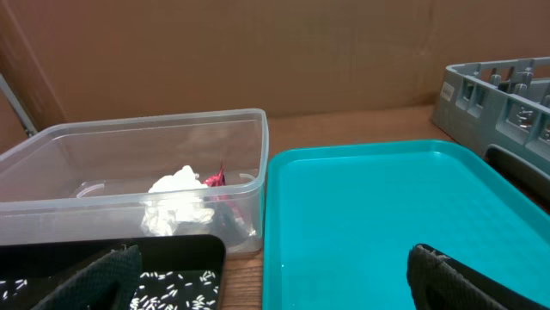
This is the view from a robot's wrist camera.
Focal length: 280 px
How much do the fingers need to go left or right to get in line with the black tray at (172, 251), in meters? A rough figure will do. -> Left by 0.10 meters
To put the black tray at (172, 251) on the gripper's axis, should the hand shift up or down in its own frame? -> Down
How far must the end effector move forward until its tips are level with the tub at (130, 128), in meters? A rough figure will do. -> Roughly 0.31 meters
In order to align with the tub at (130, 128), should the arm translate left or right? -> Left
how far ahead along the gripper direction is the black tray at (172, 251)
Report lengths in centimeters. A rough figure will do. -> Roughly 13 centimeters
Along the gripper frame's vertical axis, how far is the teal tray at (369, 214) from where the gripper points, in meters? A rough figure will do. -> Down by 0.14 meters
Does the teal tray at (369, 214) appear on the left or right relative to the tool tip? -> Right
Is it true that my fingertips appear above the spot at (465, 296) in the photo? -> Yes
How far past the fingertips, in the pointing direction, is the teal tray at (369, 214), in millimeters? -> Roughly 200 millimeters
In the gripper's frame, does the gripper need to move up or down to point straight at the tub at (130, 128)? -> Down
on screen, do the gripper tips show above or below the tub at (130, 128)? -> Below
